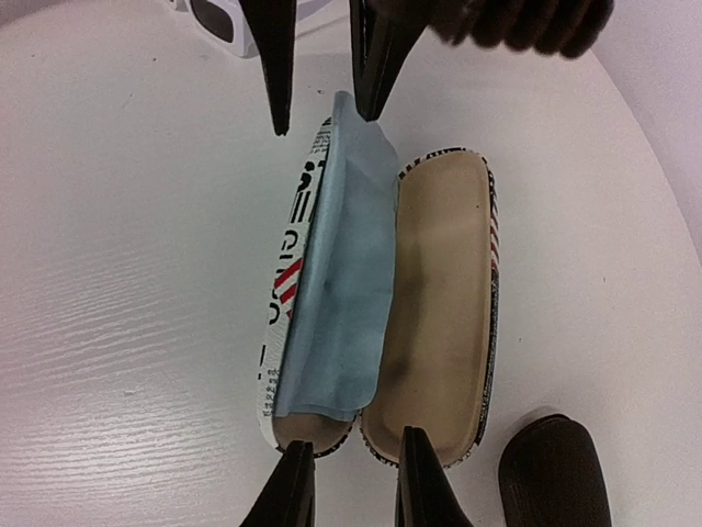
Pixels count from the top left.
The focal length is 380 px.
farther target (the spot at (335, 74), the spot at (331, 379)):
The spot at (335, 74)
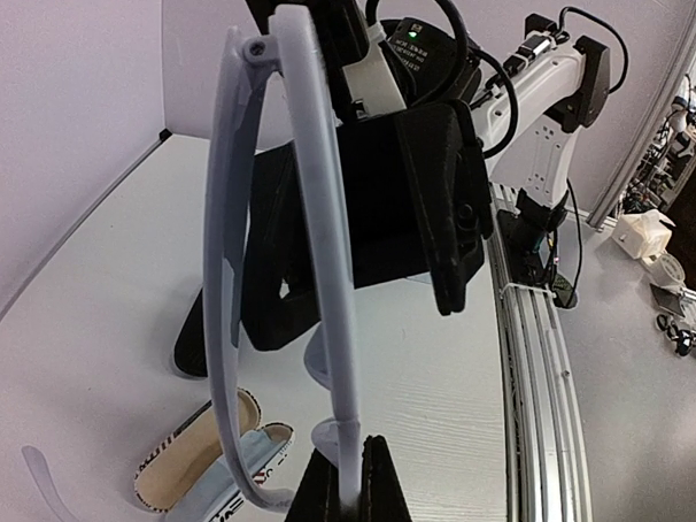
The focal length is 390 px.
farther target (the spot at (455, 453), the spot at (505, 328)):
The spot at (505, 328)
